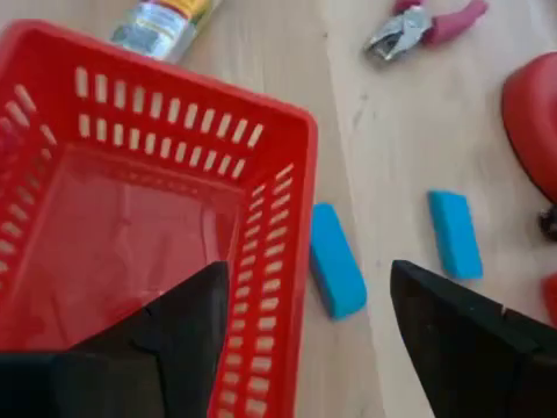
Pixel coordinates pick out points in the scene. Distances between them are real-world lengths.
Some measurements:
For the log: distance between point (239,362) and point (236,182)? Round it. 0.08 meters
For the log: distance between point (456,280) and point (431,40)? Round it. 0.18 meters
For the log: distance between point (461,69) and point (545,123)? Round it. 0.07 meters
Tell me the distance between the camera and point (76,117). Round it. 0.16 meters
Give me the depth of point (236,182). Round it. 0.19 meters
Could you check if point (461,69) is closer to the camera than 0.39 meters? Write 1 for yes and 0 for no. 1
